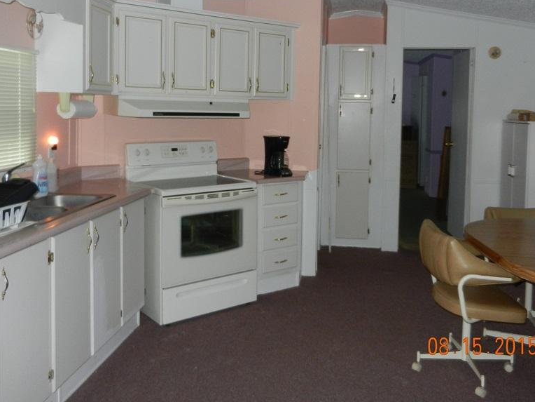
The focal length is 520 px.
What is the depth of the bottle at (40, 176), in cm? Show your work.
Edge pixels: (38, 155), (41, 196)
Real size ~ 25.5 cm
Size in the image = sqrt((41 - 38)**2 + (196 - 155)**2) = 41 px
Depth = focal length * real size / size in the image = 520 * 25.5 / 41 = 323.4 cm
